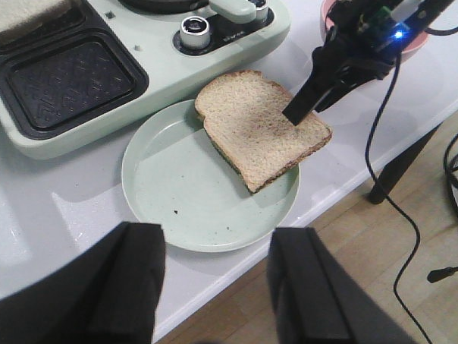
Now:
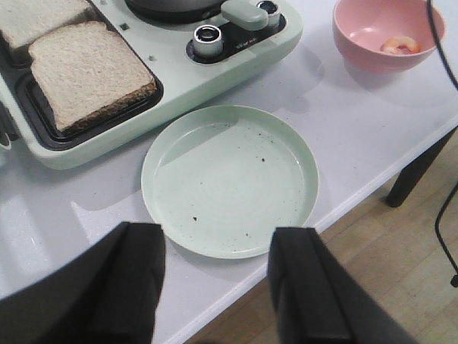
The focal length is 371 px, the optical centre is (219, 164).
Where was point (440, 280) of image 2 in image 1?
[418, 276]
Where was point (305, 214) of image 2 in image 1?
[286, 208]
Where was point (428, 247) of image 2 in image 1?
[407, 243]
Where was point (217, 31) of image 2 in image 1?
[204, 23]
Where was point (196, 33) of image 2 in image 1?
[183, 24]
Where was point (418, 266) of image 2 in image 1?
[398, 262]
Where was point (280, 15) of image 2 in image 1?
[268, 9]
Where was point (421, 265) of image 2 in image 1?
[401, 261]
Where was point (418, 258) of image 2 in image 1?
[397, 254]
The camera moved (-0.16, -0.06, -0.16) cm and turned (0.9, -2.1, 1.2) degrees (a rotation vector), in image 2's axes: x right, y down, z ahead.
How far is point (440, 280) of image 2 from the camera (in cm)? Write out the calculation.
Same point in image 1: (418, 276)
Lens distortion: small
Corrected for the turn = (418, 276) rotated by (-0.9, 2.1, -1.2) degrees = (439, 280)
Disparity in x = 439 - 440 = -1 px, too small to triangulate
Depth ~ 110.7 cm
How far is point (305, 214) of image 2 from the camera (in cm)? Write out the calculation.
Same point in image 1: (286, 208)
Lens distortion: small
Corrected for the turn = (286, 208) rotated by (-0.9, 2.1, -1.2) degrees = (301, 213)
Disparity in x = 301 - 305 = -4 px, too small to triangulate
Depth ~ 36.7 cm
